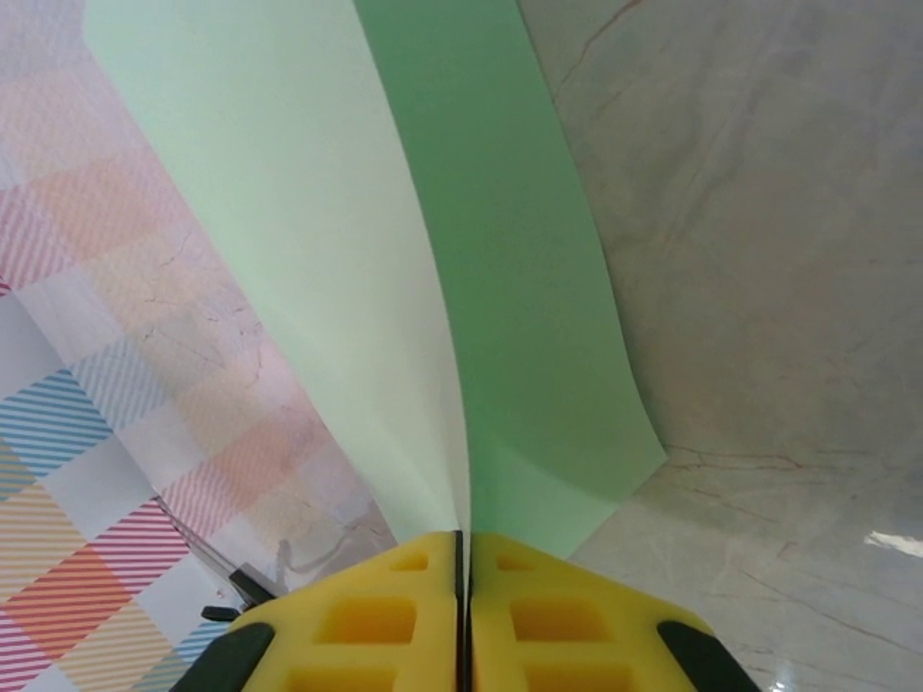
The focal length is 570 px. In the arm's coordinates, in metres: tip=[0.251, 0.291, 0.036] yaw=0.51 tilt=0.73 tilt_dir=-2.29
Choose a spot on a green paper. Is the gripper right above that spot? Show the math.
Green paper: at (563, 443)
Spot straight below the gripper: (512, 507)
Gap right in the picture ≈ 0.005 m
Gap up in the picture ≈ 0.017 m
Picture right, in the arm's axes = (cos(yaw), sin(yaw)) = (cos(0.51), sin(0.51)) = (0.873, 0.488)
Picture up, in the arm's axes = (-sin(yaw), cos(yaw)) = (-0.488, 0.873)
Move = gap right × picture right + gap up × picture up = 0.005 × (0.873, 0.488) + 0.017 × (-0.488, 0.873) = (-0.004, 0.017) m
New position = tip + move = (0.251, 0.291) + (-0.004, 0.017) = (0.247, 0.308) m
Distance to move = √((-0.004)² + 0.017²) = 0.017 m
Lined up (within 0.02 m)? 0.017 < 0.02, so yes
